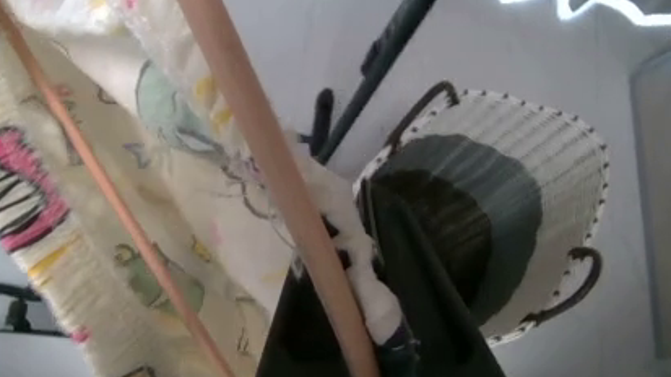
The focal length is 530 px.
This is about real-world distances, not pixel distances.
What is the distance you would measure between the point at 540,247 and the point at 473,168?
0.205 m

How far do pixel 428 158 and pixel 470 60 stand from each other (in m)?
0.450

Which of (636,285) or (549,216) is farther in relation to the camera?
(636,285)

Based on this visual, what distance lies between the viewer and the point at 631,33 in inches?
58.64

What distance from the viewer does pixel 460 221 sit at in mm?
1111

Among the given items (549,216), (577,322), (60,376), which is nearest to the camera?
(60,376)

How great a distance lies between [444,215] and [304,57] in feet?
1.594

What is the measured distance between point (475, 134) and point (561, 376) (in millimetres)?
639

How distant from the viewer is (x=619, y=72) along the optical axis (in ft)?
4.801

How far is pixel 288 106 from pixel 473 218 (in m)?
0.474

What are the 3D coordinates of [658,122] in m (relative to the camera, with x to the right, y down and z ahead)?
(0.827, -0.168, 1.398)

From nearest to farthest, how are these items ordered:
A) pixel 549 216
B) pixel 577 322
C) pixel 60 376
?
1. pixel 60 376
2. pixel 549 216
3. pixel 577 322

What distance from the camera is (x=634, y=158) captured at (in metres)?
1.409

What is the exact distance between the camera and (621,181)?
1.388 m

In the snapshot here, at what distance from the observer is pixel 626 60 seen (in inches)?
58.00

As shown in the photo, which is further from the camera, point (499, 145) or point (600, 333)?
point (600, 333)

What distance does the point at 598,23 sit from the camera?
1470mm

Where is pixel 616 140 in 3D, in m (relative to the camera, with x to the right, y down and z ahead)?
(0.732, -0.124, 1.419)

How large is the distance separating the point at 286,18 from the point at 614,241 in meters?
0.961

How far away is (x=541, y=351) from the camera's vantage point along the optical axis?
1192mm

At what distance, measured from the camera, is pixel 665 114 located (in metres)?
1.384

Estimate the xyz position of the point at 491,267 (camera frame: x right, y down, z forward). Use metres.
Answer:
(0.298, 0.153, 1.030)
